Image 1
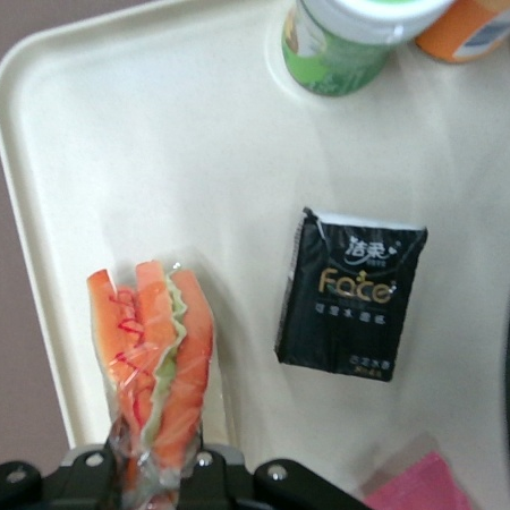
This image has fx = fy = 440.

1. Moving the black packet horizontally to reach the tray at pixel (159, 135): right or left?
left
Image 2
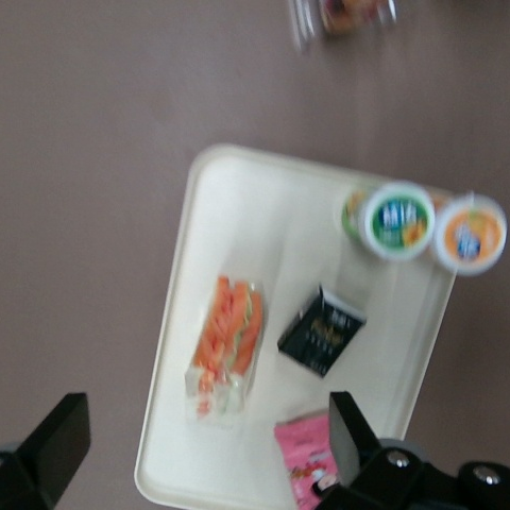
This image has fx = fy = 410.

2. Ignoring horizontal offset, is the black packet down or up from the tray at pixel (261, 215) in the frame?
down
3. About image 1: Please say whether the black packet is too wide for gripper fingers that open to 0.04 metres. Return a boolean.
true
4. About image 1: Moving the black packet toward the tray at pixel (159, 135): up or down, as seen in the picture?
up
